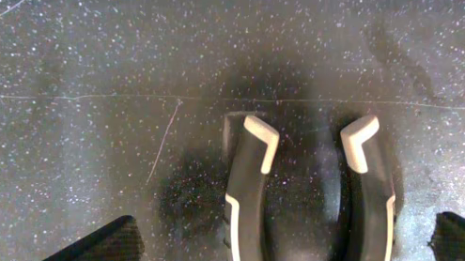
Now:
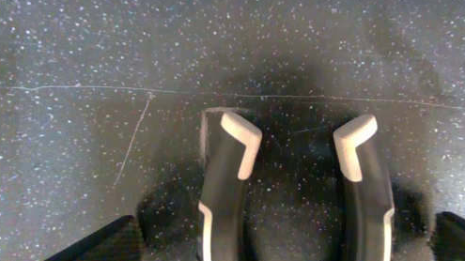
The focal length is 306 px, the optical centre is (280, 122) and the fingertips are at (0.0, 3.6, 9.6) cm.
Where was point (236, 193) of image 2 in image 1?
[259, 186]
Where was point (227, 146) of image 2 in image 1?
[251, 145]
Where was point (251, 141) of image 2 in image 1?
[271, 139]
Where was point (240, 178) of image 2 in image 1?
[263, 172]
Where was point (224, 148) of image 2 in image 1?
[247, 147]
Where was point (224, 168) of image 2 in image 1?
[248, 164]
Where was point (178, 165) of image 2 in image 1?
[204, 163]
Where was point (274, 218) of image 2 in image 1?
[289, 208]
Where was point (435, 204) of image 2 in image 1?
[430, 192]
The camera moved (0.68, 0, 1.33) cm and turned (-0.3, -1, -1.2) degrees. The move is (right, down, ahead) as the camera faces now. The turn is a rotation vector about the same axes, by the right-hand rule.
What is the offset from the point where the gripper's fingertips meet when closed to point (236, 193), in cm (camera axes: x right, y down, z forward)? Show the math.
Match in image 1: (259, 186)
Lens distortion: small
With the camera's turn undone = (259, 186) rotated by (0.3, 1, 1.2) degrees = (263, 184)
Disparity in x = 263 - 236 = 27 px
Pixels from centre = 263 - 280 = -17 px
Depth = (focal length * move right - pixels from centre * move ahead) / disparity = (306 * 0.68 - (-17) * 1.33) / 27 = (208.08 - (-22.61)) / 27 = 230.69 / 27 = 8.5 cm
Right of the camera = (x - centre x) * depth / focal length = (236 - 280) * 8.5 / 306 = -1.2 cm
Down from the camera = (y - centre y) * depth / focal length = (193 - 122) * 8.5 / 306 = 2.0 cm
From the fingertips = (right, down, depth) - fingertips = (-1.2, 2.0, 8.5) - (0.0, 3.6, 9.6) = (-1.2, -1.6, -1.1) cm
Between the fingers? no
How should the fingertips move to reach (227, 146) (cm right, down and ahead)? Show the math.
Match in image 1: (251, 145)
Lens distortion: small
With the camera's turn undone = (251, 145) rotated by (0.3, 1, 1.2) degrees = (256, 143)
Disparity in x = 256 - 227 = 29 px
Pixels from centre = 256 - 280 = -24 px
Depth = (focal length * move right - pixels from centre * move ahead) / disparity = (306 * 0.68 - (-24) * 1.33) / 29 = (208.08 - (-31.92)) / 29 = 240 / 29 = 8.3 cm
Right of the camera = (x - centre x) * depth / focal length = (227 - 280) * 8.3 / 306 = -1.4 cm
Down from the camera = (y - centre y) * depth / focal length = (146 - 122) * 8.3 / 306 = 0.7 cm
From the fingertips = (right, down, depth) - fingertips = (-1.4, 0.7, 8.3) - (0.0, 3.6, 9.6) = (-1.4, -2.9, -1.3) cm
Between the fingers? no
